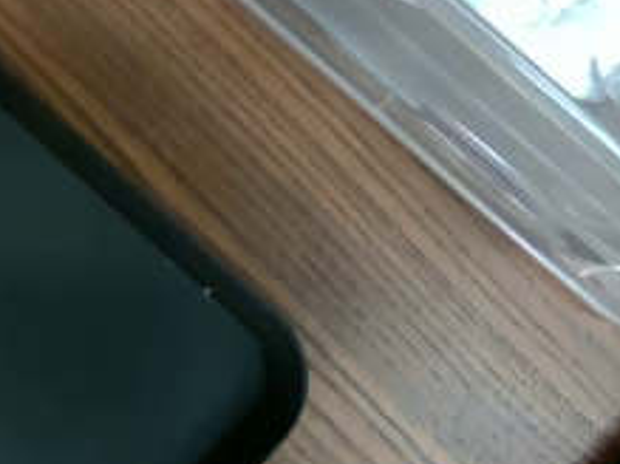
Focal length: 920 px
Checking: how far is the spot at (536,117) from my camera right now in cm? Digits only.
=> 21.6
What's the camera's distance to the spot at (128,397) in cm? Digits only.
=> 29.1
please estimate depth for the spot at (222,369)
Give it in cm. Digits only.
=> 29.5
